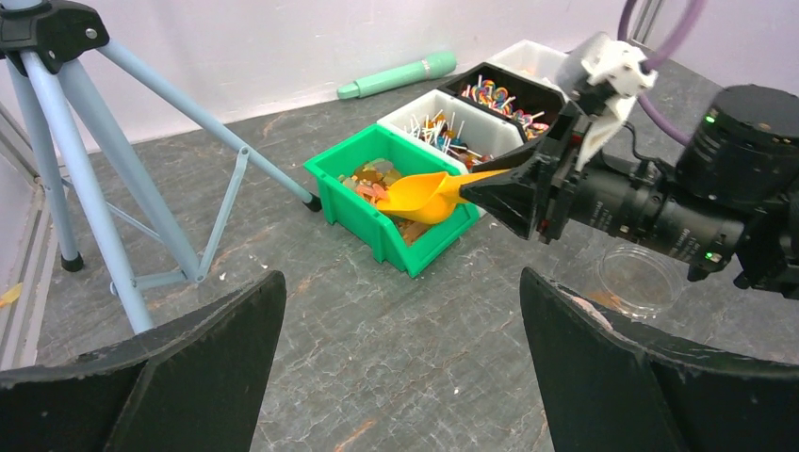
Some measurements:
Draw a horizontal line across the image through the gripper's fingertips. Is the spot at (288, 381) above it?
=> No.
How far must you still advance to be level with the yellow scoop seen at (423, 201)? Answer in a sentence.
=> The forward offset of the yellow scoop seen at (423, 201) from the gripper's fingertips along the gripper's axis is 21.7 cm.
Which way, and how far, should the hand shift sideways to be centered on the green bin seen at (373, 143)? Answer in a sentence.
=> The off-center distance of the green bin seen at (373, 143) from the gripper centerline is 3.8 cm to the left.
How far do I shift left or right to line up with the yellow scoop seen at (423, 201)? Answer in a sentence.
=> The side-to-side move that centers the gripper on the yellow scoop seen at (423, 201) is 2.2 cm to the right.
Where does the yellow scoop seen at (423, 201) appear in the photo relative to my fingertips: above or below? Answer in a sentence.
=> The yellow scoop seen at (423, 201) appears above the fingertips in the photo.
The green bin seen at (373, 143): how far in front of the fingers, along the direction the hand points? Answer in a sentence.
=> The forward distance from the fingertips along the gripper's pointing direction to the green bin seen at (373, 143) is 34.4 cm.
